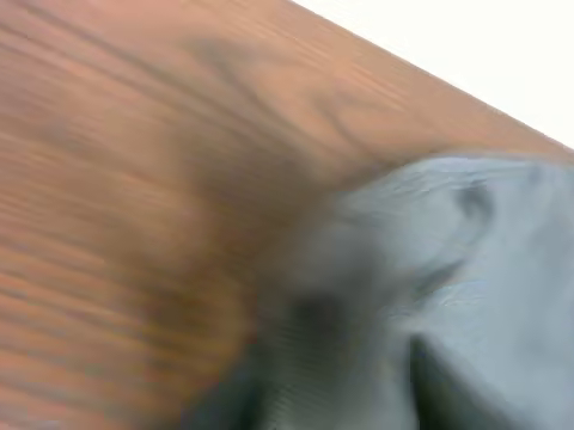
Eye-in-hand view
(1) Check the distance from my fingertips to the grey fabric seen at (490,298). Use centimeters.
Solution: ~22.2 cm
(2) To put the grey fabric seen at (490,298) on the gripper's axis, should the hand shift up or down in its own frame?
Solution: down
